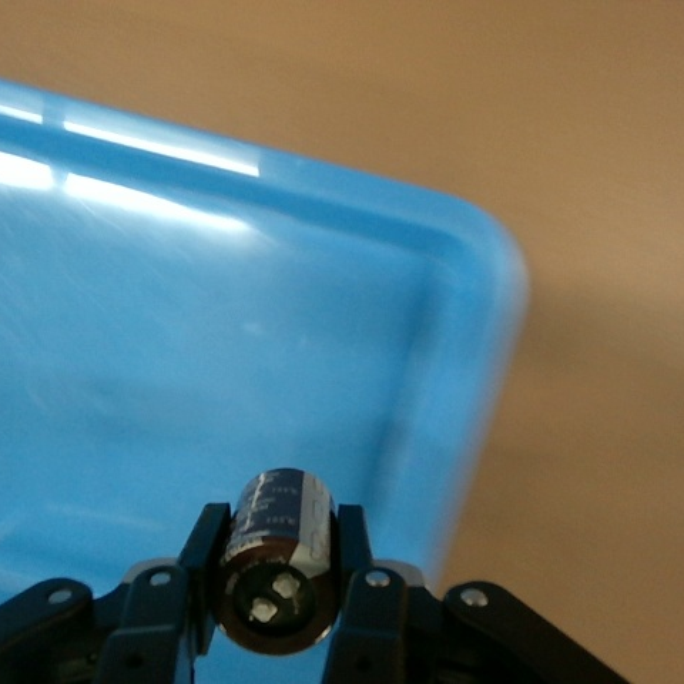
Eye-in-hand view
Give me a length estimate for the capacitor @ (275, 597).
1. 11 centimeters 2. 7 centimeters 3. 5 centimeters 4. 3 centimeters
3.
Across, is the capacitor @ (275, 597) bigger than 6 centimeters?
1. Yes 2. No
2.
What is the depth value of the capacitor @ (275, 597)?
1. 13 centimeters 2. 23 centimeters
1.
